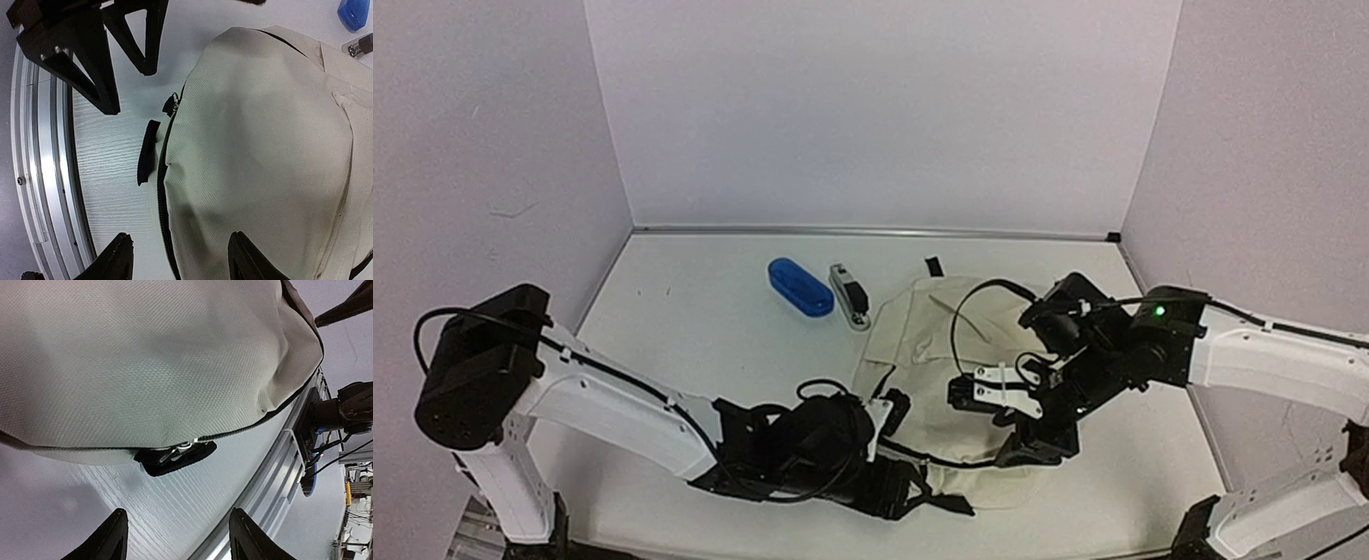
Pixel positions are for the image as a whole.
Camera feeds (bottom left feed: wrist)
How far in front of the end effector tip, along its axis, is the aluminium rail located at (291, 455), in centimeters?
about 16.2 centimeters
What's the fingertip-to-target distance if the target is the bag located at (146, 356), in centimeters?
about 7.9 centimeters
What's the left-right separation from the fingertips to the aluminium rail located at (291, 455), in centimeters?
right 17.4 centimeters
